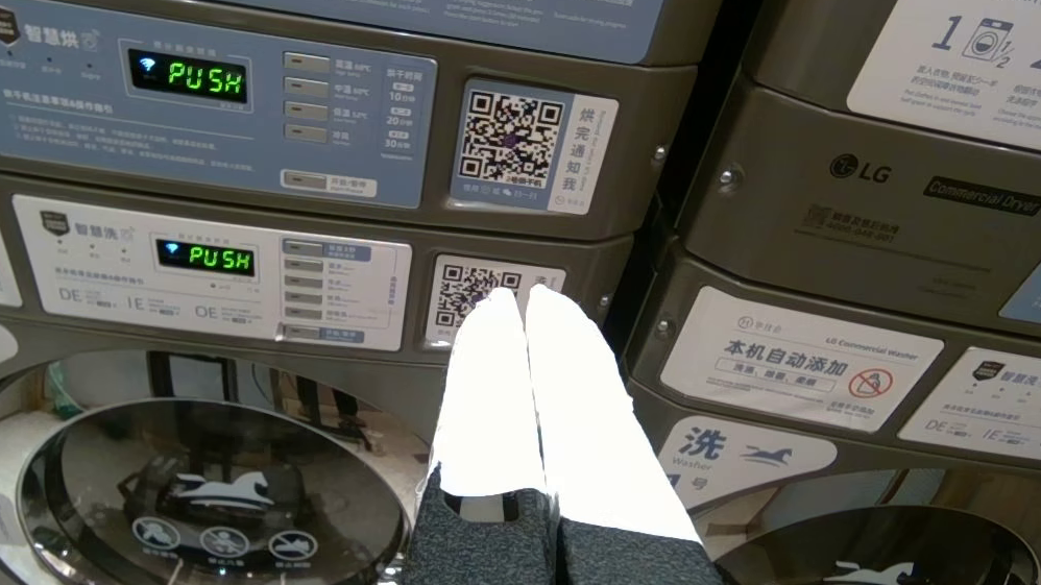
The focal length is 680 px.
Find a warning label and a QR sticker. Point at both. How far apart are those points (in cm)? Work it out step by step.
Warning label: at (768, 359), depth ≈ 54.8 cm
QR sticker: at (512, 124), depth ≈ 44.2 cm
Offset across the image ≈ 26.5 cm
Depth offset = 54.8 − 44.2 = 10.6 cm
Straight-line distance = √(offset across the image² + depth offset²) = √(26.5² + 10.6²) = 28.5 cm
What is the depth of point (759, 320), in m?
0.53
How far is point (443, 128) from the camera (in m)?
0.44
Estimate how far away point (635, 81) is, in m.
0.43
